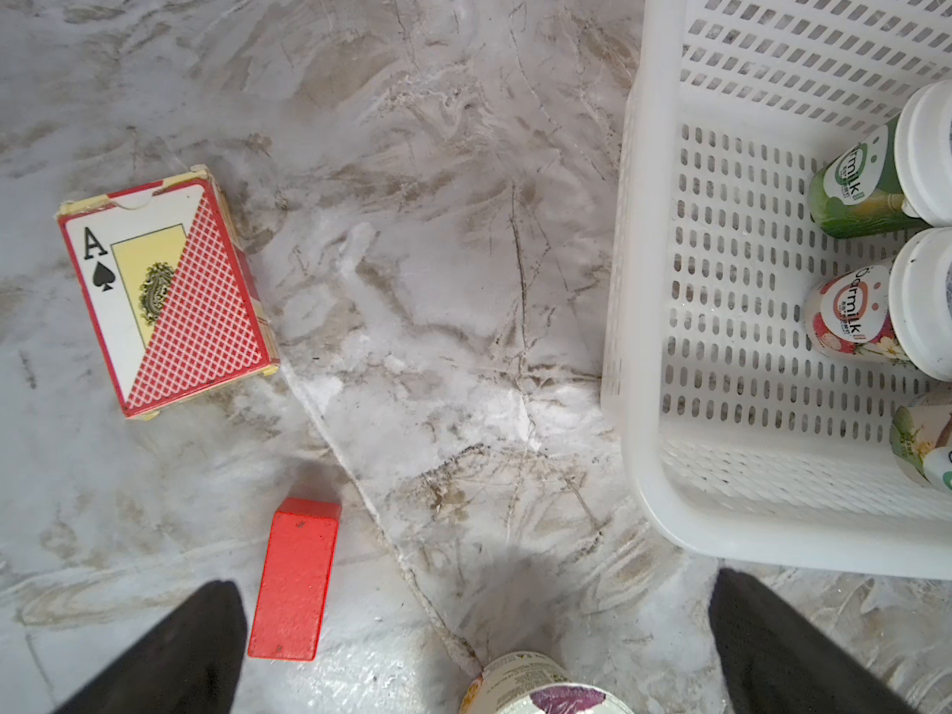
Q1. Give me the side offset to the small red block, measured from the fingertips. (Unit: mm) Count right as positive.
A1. -80

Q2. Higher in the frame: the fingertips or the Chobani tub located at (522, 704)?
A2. The fingertips.

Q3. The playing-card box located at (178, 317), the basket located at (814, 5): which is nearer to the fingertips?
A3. playing-card box

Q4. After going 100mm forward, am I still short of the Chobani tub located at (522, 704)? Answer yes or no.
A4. No.

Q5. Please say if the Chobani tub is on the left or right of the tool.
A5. right

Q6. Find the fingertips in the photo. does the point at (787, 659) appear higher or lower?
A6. Lower.

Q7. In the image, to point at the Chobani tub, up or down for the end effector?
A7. down

